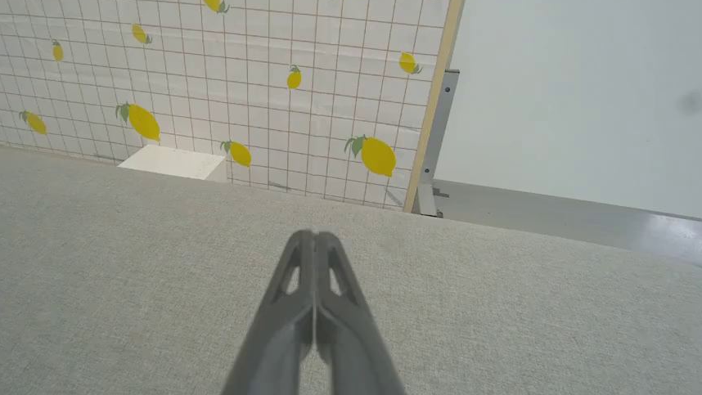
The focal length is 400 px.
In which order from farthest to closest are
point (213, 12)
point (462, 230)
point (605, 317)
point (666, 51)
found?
1. point (666, 51)
2. point (213, 12)
3. point (462, 230)
4. point (605, 317)

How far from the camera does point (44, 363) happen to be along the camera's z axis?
216mm

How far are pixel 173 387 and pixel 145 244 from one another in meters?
0.144

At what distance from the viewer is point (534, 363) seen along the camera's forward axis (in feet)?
0.915

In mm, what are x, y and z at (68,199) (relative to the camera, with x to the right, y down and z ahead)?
(-279, 2, 364)

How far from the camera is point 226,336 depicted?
254mm

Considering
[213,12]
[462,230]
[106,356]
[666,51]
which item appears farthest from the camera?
[666,51]

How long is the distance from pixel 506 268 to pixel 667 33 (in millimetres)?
813

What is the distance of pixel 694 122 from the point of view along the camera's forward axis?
0.954 metres

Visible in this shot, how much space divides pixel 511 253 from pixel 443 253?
67mm

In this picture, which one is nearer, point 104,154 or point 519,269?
point 519,269

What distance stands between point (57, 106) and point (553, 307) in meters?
1.109

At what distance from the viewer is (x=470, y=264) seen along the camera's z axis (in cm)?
36.2

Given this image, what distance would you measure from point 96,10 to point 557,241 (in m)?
0.936

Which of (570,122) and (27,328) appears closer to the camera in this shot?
(27,328)

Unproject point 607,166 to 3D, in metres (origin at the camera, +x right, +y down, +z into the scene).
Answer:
(0.602, -0.073, 1.026)

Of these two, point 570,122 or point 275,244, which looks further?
point 570,122

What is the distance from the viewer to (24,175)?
39.7 cm

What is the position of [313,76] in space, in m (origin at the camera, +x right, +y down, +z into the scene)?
(-0.075, -0.243, 0.811)

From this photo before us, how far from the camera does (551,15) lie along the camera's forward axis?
87.8 centimetres

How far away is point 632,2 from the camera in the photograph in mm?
852

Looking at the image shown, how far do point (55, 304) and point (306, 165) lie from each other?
2.244 ft

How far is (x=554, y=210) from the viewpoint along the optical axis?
1.089 metres
